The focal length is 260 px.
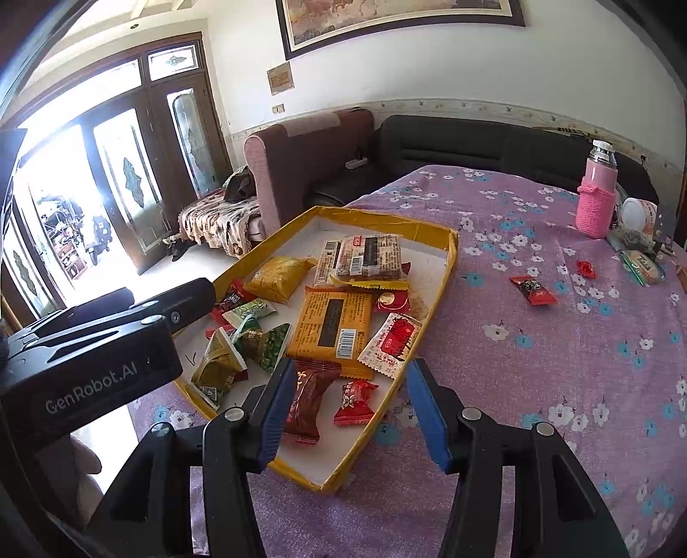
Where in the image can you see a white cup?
[640, 215]

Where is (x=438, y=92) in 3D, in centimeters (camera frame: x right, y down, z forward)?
(58.0, -134.4, 130.1)

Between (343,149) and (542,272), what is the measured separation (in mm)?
1552

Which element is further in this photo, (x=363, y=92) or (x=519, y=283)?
(x=363, y=92)

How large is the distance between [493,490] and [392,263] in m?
0.24

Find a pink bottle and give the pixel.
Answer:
(596, 202)

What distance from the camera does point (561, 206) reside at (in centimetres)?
43.6

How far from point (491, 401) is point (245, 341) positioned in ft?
0.72

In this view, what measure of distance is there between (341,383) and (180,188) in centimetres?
324.4

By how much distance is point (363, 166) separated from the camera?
1541mm

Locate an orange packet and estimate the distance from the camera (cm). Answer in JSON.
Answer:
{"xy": [333, 324], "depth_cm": 24.5}

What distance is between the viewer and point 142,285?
6.757ft

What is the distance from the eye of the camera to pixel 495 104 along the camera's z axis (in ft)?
3.73

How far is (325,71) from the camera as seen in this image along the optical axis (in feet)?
5.16

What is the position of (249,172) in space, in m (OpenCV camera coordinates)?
(-0.910, -1.102, 2.066)

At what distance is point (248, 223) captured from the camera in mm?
1579

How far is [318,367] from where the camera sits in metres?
0.21

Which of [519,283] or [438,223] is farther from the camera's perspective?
[438,223]

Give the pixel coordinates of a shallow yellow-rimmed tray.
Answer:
(447,262)

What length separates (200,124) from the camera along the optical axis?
91.11 inches

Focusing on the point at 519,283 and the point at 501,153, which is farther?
the point at 501,153

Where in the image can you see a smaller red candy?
[585,269]
